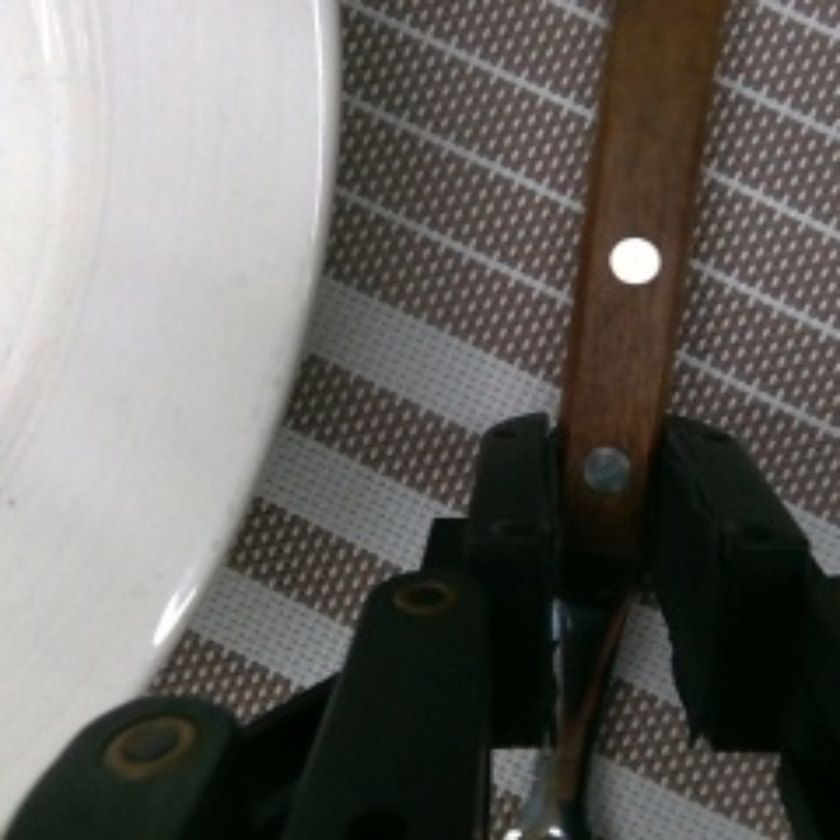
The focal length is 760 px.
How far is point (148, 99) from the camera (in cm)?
8.5
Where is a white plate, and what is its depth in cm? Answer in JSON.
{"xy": [61, 152], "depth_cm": 10.3}
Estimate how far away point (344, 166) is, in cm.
11.5
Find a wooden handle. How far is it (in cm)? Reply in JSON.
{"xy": [656, 159], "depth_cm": 8.8}
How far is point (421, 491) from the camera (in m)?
0.11
